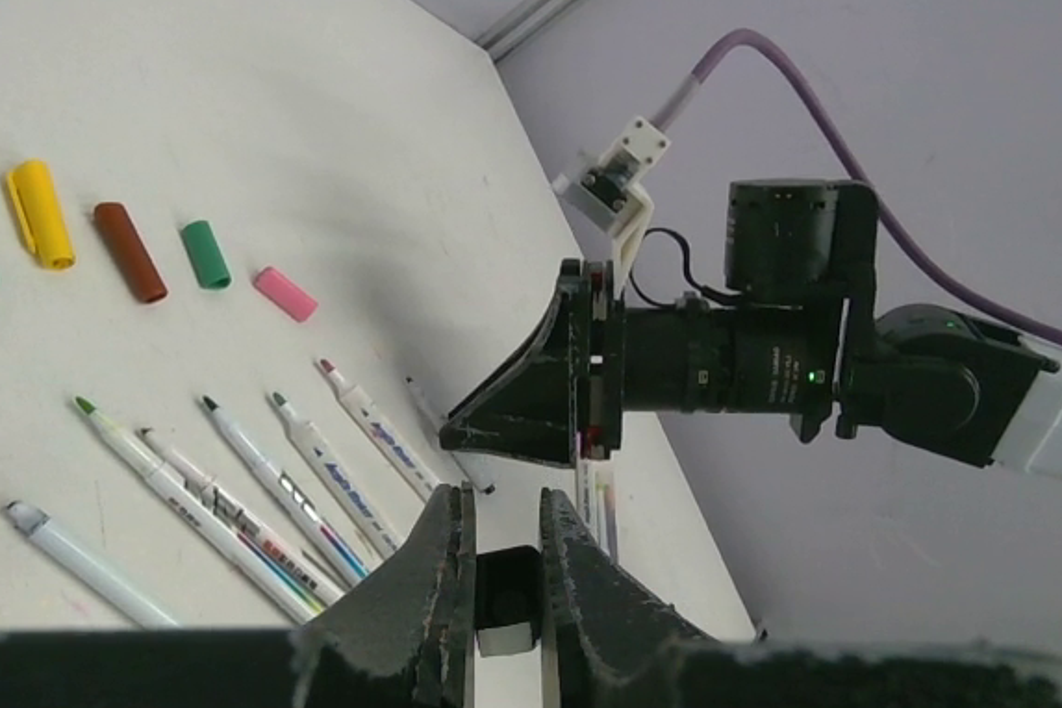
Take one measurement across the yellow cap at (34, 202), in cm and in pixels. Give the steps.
Real span ≈ 4.2 cm
Edges: (23, 164), (55, 268)
Span in the image = √((55 - 23)² + (268 - 164)²) = 109 px
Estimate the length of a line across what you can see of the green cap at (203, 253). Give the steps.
Real span ≈ 3.2 cm
Edges: (191, 223), (218, 288)
Span in the image = √((218 - 191)² + (288 - 223)²) = 70 px
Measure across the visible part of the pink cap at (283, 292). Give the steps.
Real span ≈ 3.1 cm
Edges: (260, 273), (310, 314)
Span in the image = √((310 - 260)² + (314 - 273)²) = 65 px
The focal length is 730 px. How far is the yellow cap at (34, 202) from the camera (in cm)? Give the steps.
Distance from the camera = focal length · real span / span in the image = 730 · 4.2 / 109 = 28.1 cm
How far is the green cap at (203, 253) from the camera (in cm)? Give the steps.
Distance from the camera = focal length · real span / span in the image = 730 · 3.2 / 70 = 33.4 cm
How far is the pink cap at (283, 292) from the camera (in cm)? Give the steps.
Distance from the camera = focal length · real span / span in the image = 730 · 3.1 / 65 = 34.8 cm
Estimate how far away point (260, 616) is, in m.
0.281
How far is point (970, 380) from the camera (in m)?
0.333
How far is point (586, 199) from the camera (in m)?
0.350
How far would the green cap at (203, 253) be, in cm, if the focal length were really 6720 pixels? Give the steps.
Distance from the camera = focal length · real span / span in the image = 6720 · 3.2 / 70 = 307.2 cm
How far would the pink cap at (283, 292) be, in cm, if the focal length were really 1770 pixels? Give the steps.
Distance from the camera = focal length · real span / span in the image = 1770 · 3.1 / 65 = 84.4 cm
